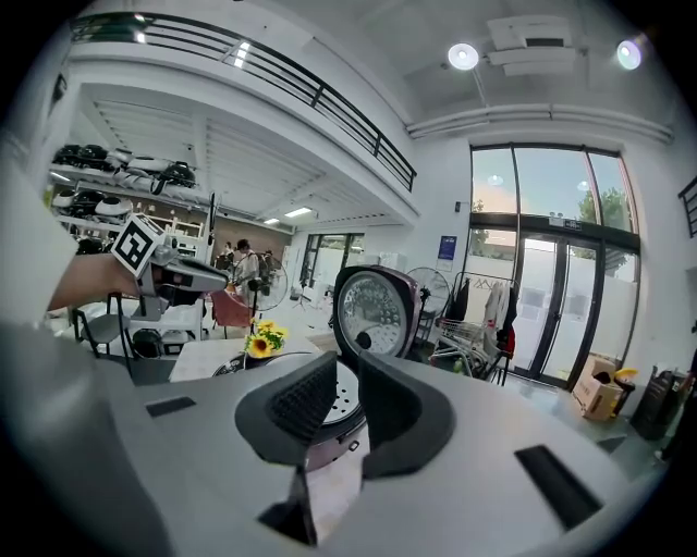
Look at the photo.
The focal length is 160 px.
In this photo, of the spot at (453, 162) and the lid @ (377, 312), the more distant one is the spot at (453, 162).
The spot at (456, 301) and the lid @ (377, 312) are 9 feet apart.
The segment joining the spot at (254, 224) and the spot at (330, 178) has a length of 15 feet.
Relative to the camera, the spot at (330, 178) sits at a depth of 8 feet.
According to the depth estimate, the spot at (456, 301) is 8 feet from the camera.
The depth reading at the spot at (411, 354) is 8 feet.
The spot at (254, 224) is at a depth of 18 feet.
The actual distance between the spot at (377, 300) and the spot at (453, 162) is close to 13 feet.
